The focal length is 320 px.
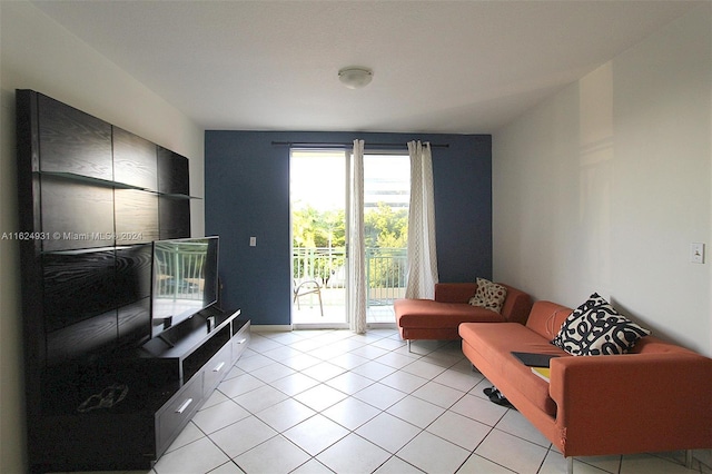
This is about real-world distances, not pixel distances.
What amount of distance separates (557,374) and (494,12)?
6.53 ft

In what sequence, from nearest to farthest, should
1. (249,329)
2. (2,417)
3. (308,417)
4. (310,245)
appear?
(2,417), (308,417), (249,329), (310,245)

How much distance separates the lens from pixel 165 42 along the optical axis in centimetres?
209

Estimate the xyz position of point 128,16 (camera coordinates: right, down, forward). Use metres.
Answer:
(-1.28, -1.25, 1.83)

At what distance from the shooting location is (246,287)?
4.15 m

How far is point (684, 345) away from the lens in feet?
6.24

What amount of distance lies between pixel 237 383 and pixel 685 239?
10.9 ft

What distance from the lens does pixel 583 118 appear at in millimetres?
2662

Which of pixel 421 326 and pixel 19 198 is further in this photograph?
pixel 421 326

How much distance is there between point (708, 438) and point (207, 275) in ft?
12.1

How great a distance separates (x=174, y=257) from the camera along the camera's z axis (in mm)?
2516

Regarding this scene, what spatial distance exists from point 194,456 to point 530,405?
2.02 metres

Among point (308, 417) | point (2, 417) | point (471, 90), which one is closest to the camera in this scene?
point (2, 417)

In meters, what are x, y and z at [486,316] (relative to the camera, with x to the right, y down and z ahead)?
(1.35, 0.82, 3.33)

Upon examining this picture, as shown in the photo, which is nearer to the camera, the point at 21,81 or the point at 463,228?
the point at 21,81

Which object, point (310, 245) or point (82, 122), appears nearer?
point (82, 122)

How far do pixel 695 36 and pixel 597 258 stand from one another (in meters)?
1.49

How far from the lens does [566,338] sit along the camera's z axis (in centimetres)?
238

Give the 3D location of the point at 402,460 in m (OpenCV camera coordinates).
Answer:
(0.26, 1.28, 1.86)

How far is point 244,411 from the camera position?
237cm

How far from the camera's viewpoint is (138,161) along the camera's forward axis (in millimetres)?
2506

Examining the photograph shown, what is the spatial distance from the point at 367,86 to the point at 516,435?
111 inches

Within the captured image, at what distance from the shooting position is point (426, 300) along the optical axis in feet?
12.9
